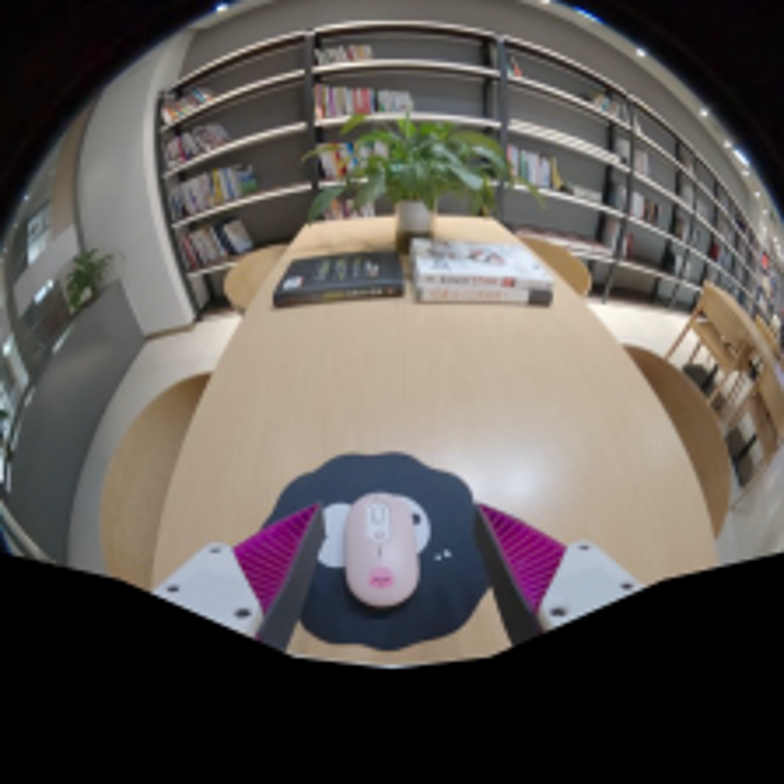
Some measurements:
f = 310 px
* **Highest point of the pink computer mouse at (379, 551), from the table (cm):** 3.9
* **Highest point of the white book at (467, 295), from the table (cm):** 2.4
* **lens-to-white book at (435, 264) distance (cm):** 53.0
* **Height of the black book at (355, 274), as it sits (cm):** 3.0
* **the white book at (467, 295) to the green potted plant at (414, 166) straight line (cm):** 28.5
